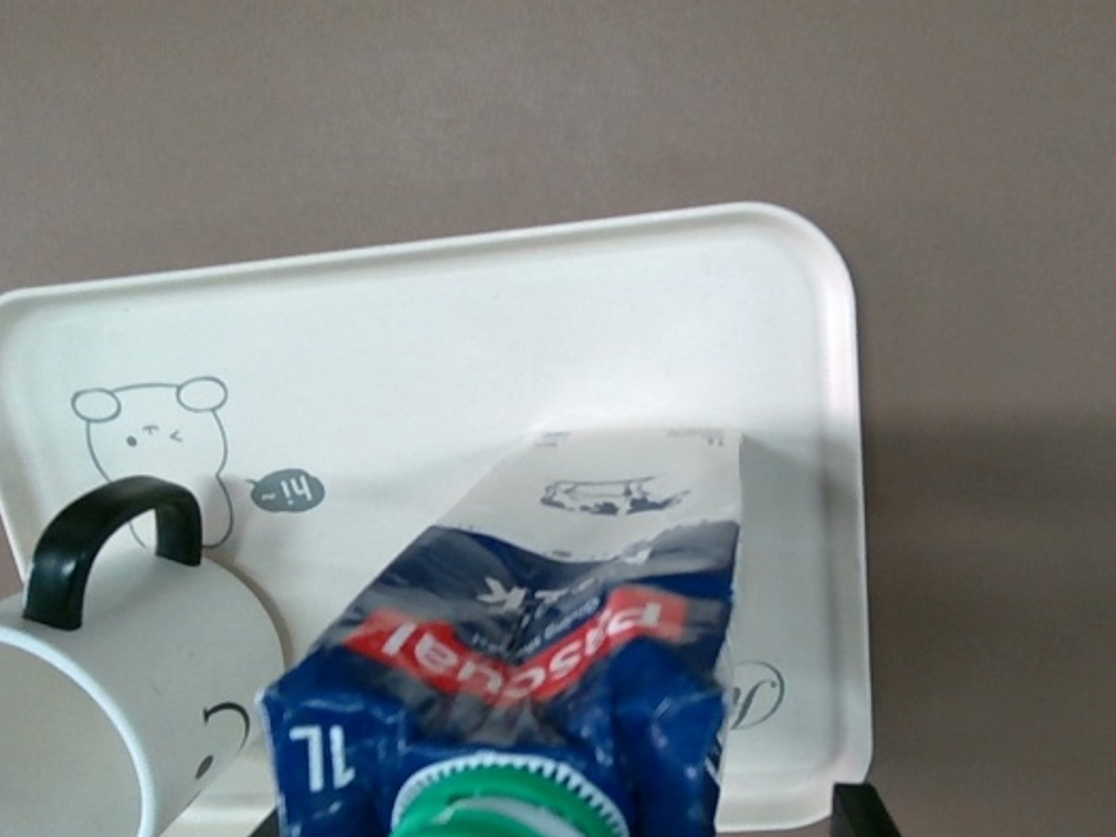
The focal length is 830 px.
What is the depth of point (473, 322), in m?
0.276
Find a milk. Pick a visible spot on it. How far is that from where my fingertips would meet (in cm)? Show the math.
Where the fingertips would meet: pixel (596, 803), depth: about 16.4 cm
Milk: pixel (524, 735), depth: about 10.1 cm
Ahead = object depth - fingertip depth = 10.1 - 16.4 = -6.3 cm
Right of the fingertips: about -0.5 cm
Down from the fingertips: about -3.1 cm
Distance = sqrt(ahead^2 + right^2 + down^2) = sqrt((-6.3)^2 + (-0.5)^2 + (-3.1)^2) = 7.0 cm
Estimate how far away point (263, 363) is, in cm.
28.5
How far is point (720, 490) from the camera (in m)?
0.197
